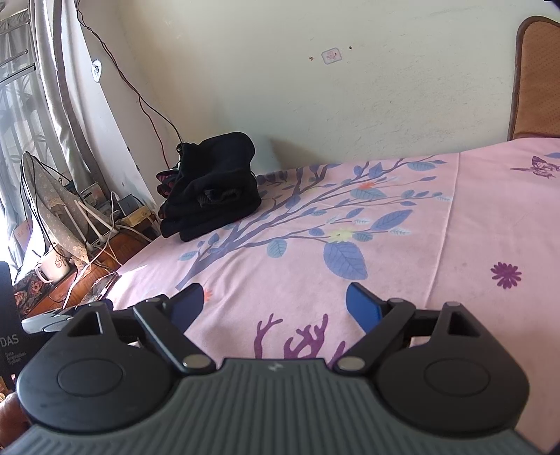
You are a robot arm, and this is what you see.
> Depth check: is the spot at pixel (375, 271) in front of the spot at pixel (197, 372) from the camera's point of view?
no
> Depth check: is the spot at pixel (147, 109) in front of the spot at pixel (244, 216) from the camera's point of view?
no
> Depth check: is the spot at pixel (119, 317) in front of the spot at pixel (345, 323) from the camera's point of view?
yes
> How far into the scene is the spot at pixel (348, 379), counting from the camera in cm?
5.4
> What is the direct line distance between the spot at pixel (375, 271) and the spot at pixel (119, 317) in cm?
24.6
